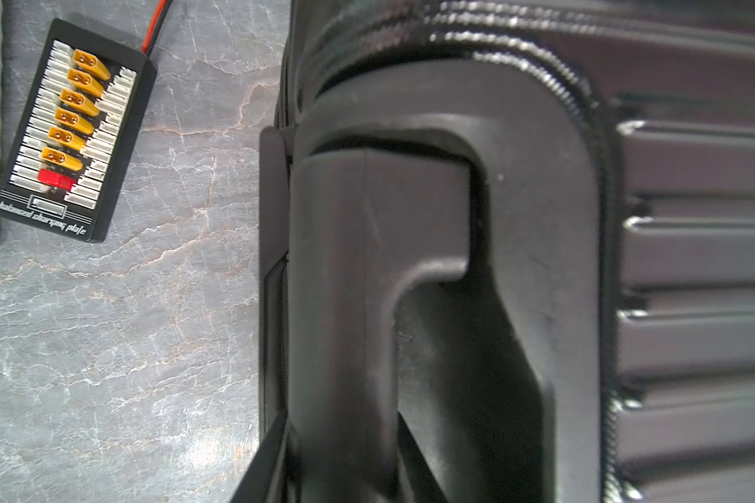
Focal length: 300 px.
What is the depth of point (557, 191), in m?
0.064
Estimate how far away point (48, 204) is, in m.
0.219
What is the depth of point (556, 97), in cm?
6.1
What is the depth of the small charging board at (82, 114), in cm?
21.0
